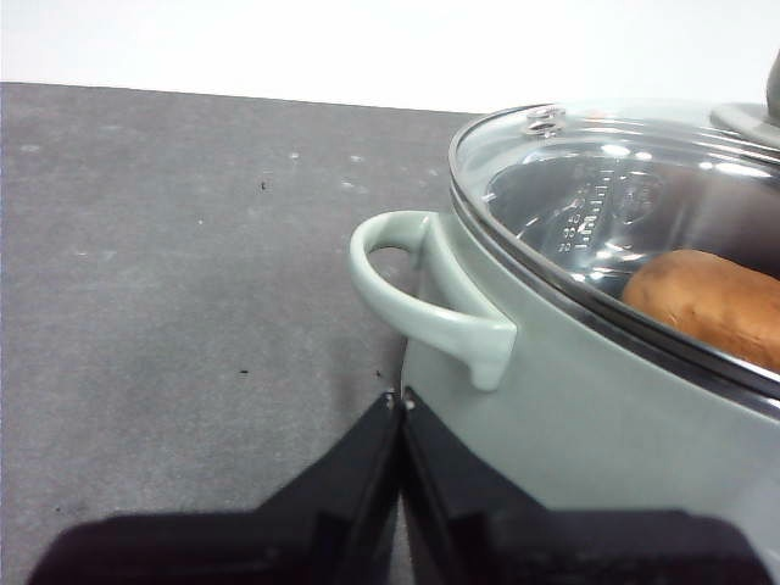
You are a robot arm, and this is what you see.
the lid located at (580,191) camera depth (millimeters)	284
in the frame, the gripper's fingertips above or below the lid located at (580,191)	below
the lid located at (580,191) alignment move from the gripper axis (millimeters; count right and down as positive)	93, -21
